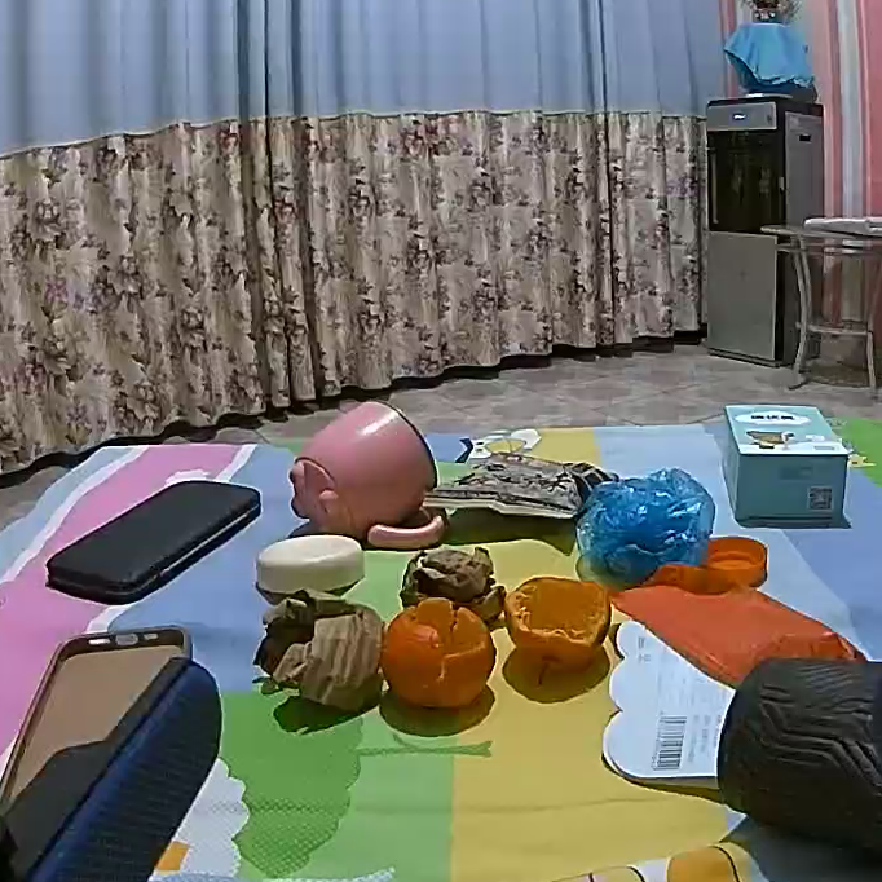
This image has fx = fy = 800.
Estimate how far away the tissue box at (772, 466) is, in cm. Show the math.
True size ≈ 8.1 cm
Endpoints: (723, 466), (849, 466)
Apparent size = 849 - 723 = 126 px
Depth = focal length * true size / apparent size = 800 * 8.1 / 126 = 51.4 cm
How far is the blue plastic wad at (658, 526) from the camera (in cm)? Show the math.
True size ≈ 7.8 cm
Endpoints: (576, 542), (717, 515)
Apparent size = sqrt((717 - 576)^2 + (542 - 515)^2) = 144 px
Depth = focal length * true size / apparent size = 800 * 7.8 / 144 = 43.3 cm
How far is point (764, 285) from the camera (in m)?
2.931
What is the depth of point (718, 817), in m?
0.252
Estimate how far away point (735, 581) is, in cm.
37.8
